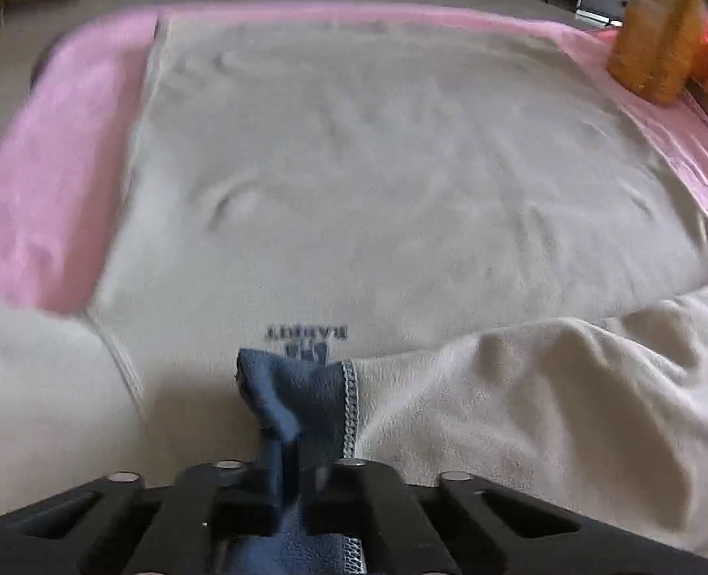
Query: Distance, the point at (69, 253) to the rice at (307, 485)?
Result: no rice in this image
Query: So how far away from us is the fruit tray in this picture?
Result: not in the image
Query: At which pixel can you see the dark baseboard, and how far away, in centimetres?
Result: not in the image
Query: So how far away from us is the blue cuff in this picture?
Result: about 16.5 centimeters
